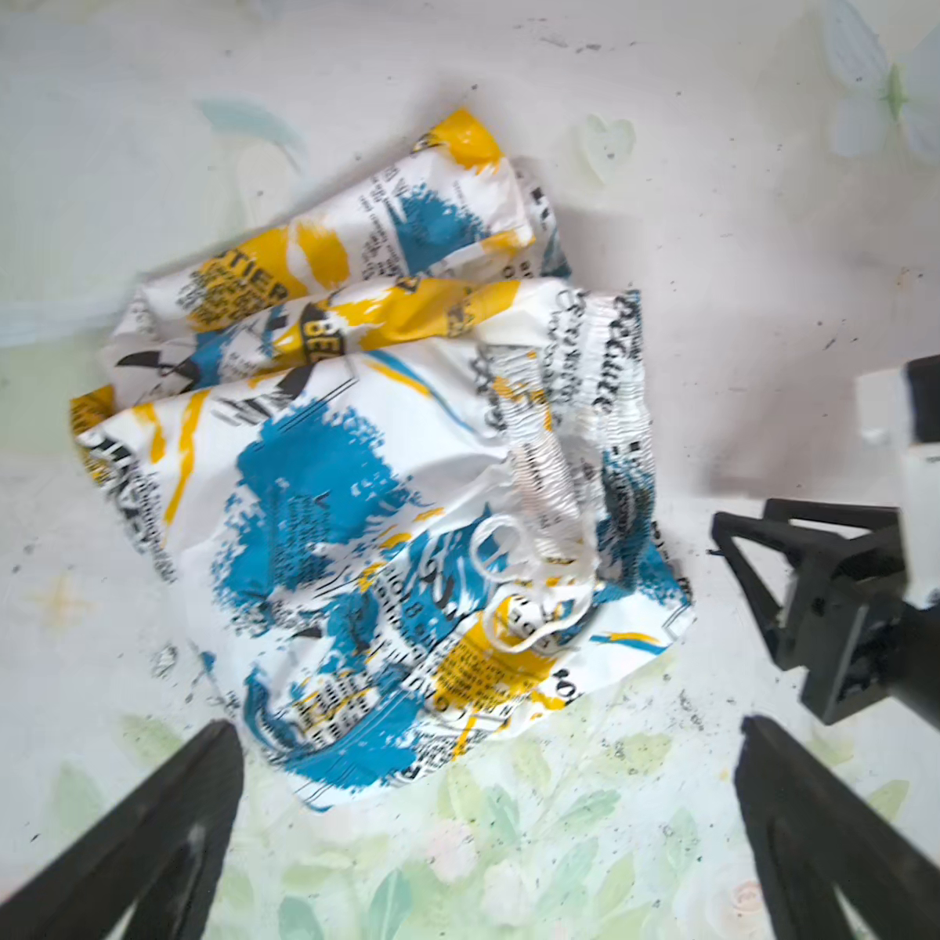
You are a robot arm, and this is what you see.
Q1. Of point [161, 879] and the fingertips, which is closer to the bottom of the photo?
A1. Point [161, 879] is nearer the bottom of the photo than the fingertips.

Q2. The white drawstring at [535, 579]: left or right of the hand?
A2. Right, as far as I can tell.

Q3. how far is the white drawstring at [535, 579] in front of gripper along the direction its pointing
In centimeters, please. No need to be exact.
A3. Close to 13 cm.

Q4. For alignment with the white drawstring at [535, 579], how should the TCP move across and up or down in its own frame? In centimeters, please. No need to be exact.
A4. It's 2 cm right and 7 cm down in the gripper's frame.

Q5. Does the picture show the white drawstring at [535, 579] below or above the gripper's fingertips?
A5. In the picture, the white drawstring at [535, 579] is above the gripper's fingertips.

